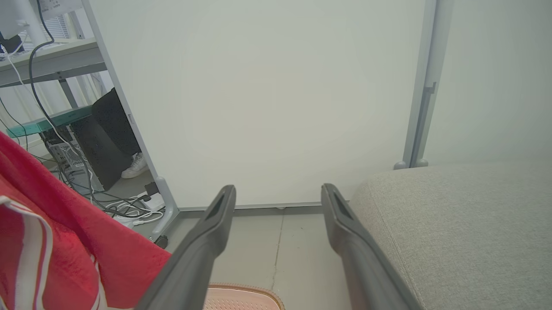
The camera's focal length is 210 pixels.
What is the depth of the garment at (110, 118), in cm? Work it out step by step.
Real span ≈ 38.8 cm
Opposite edges: (101, 97), (126, 154)
Apparent span = √((126 − 101)² + (154 − 97)²) = 62 px
Depth = focal length × real span ÷ apparent span = 210 × 38.8 ÷ 62 = 131.4 cm
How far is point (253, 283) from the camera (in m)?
0.669
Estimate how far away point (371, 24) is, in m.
0.575
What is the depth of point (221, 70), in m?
0.665
